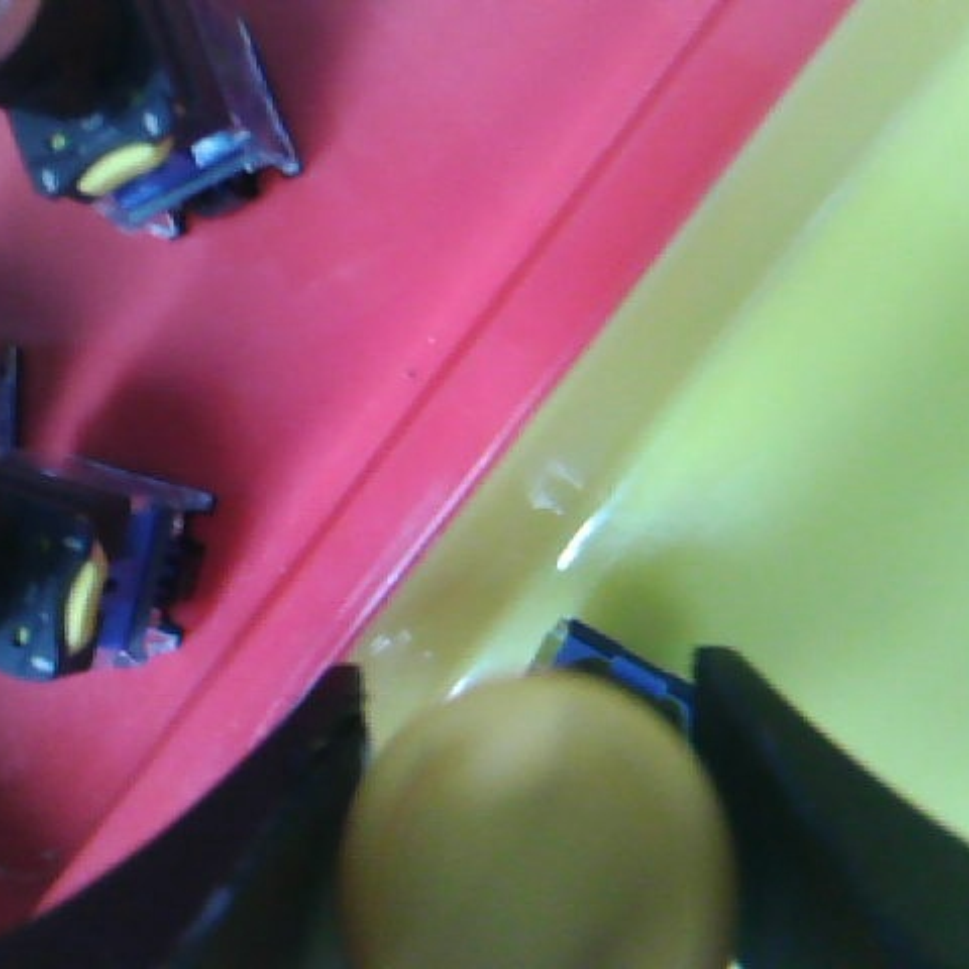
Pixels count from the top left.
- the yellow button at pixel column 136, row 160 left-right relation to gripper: left
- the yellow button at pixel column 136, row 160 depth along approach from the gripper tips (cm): 5.4
